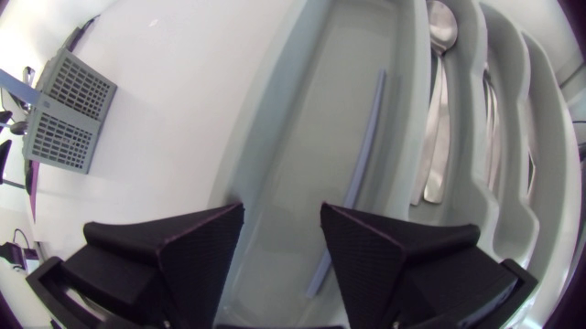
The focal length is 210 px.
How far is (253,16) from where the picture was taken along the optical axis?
0.637ft

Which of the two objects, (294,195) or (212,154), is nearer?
(294,195)

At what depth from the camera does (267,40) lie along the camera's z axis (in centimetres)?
17.9

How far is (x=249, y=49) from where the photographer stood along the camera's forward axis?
0.592ft

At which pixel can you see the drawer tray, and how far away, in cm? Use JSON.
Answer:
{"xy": [307, 129], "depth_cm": 14.9}

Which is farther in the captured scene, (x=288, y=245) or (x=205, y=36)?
(x=205, y=36)

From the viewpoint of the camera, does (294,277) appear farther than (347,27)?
No

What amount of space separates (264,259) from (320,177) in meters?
0.070

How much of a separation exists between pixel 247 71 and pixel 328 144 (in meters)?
0.097

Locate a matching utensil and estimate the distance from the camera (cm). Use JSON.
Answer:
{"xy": [368, 141], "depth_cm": 13.5}

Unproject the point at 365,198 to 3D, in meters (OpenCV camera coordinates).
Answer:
(0.053, 0.029, 0.126)

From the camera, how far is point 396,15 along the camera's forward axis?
15.5cm

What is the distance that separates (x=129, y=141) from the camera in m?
0.188

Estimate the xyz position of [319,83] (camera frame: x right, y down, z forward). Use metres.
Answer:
(0.027, -0.055, 0.156)

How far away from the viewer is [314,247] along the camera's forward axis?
5.02 inches

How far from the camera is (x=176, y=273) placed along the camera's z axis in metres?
0.049

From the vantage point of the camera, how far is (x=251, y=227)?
13.9 centimetres

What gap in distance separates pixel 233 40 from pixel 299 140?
5.19 inches

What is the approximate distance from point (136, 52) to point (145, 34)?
0.044 metres
